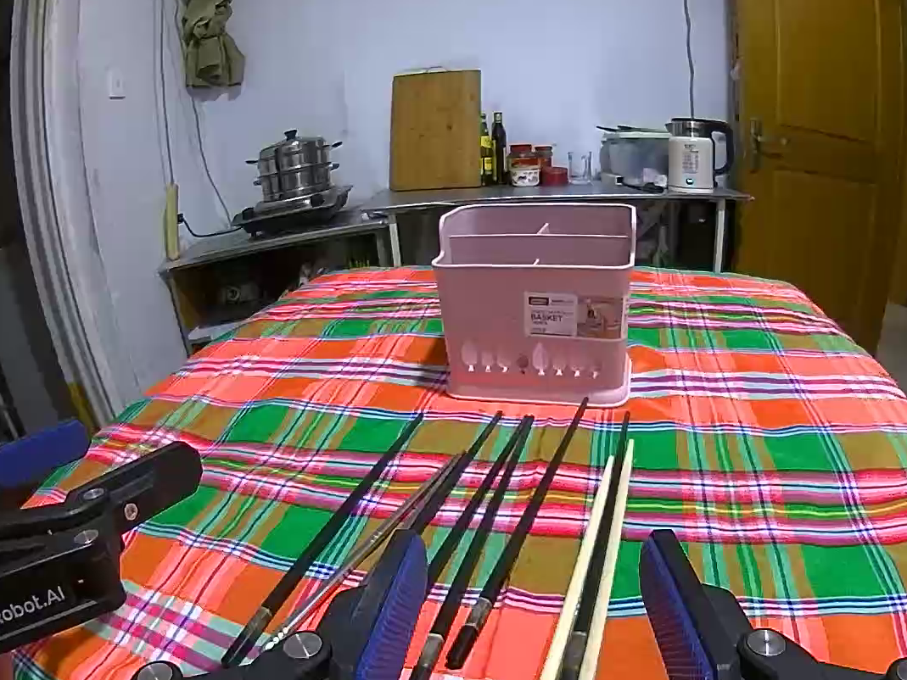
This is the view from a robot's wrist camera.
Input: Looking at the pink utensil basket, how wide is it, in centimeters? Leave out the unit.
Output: 13.7
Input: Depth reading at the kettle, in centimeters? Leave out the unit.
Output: 136.8
